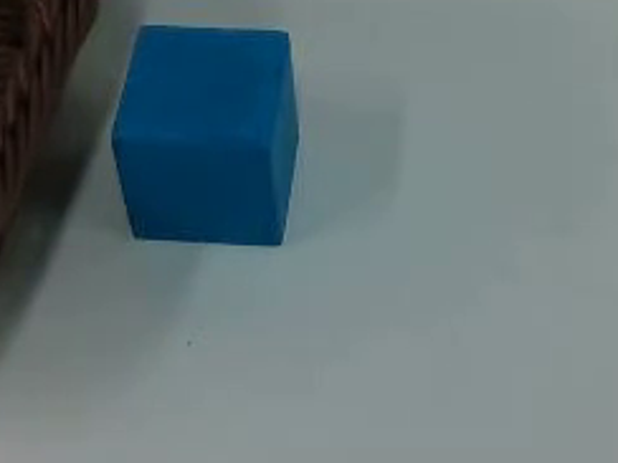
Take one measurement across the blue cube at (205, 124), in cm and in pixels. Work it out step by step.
True size ~ 6.8 cm
Edges: (202, 242), (208, 29)
Apparent size = sqrt((208 - 202)**2 + (242 - 29)**2) = 213 px
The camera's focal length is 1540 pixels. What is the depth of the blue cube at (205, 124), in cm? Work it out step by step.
Distance from the camera = focal length * true size / apparent size = 1540 * 6.8 / 213 = 49.2 cm
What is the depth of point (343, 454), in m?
0.45
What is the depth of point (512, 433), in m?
0.45
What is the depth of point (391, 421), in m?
0.45
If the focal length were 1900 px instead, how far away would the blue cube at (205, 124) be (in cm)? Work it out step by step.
Distance from the camera = focal length * true size / apparent size = 1900 * 6.8 / 213 = 60.7 cm
